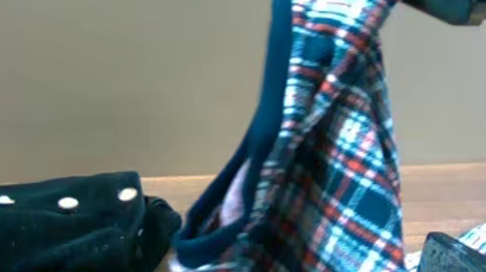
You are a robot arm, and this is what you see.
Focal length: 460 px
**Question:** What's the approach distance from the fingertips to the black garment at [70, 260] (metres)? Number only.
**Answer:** 0.268

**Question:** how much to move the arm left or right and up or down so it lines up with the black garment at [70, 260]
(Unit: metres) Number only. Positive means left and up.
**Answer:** 0.135, -0.282

